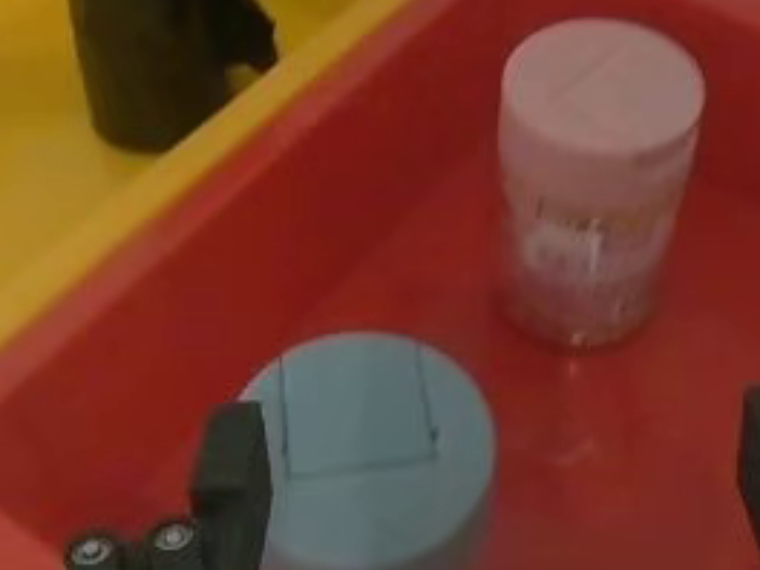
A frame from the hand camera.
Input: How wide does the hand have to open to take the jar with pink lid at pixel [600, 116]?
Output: 1.8 inches
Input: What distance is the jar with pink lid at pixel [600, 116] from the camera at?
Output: 10.7 inches
